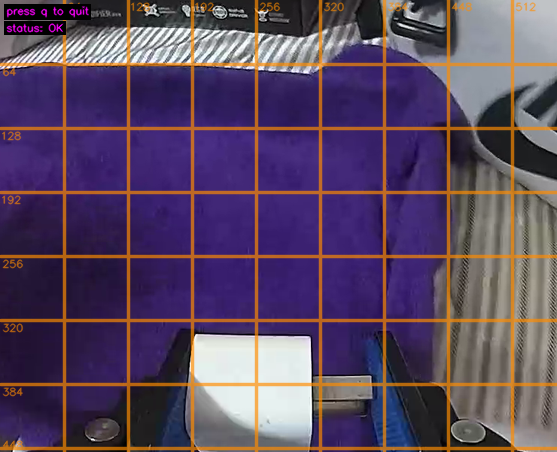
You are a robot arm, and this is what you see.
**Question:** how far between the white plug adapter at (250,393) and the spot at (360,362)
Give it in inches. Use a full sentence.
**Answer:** distance from the white plug adapter at (250,393) to the spot at (360,362) is roughly 3.8 in

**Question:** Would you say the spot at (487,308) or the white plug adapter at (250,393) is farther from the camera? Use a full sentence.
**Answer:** Seen from the camera, of the spot at (487,308) and the white plug adapter at (250,393) the further one is the spot at (487,308).

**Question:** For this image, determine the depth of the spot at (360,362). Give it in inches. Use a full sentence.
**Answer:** In camera coordinates, the spot at (360,362) has a depth of 7.1 in.

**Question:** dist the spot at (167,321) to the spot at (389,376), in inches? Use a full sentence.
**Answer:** Going straight from the spot at (167,321) to the spot at (389,376) covers 5.1 in.

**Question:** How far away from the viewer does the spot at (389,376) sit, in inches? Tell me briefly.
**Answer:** The spot at (389,376) sits 3.7 in from the camera.

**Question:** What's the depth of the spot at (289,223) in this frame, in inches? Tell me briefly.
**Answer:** The spot at (289,223) is at a depth of 8.8 in.

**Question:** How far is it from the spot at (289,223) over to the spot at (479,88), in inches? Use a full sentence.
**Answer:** The segment joining the spot at (289,223) and the spot at (479,88) has a length of 4.5 in.

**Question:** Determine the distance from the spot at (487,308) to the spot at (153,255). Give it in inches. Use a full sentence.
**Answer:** The Euclidean distance from the spot at (487,308) to the spot at (153,255) measures 6.3 in.

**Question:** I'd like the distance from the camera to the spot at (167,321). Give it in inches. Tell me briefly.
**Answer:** The spot at (167,321) sits 7.9 in from the camera.

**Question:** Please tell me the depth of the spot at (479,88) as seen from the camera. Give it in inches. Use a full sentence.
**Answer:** From where the picture was taken, the spot at (479,88) is about 7.9 in away.

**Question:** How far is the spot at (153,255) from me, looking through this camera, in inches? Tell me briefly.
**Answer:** The spot at (153,255) is at a depth of 8.7 in.

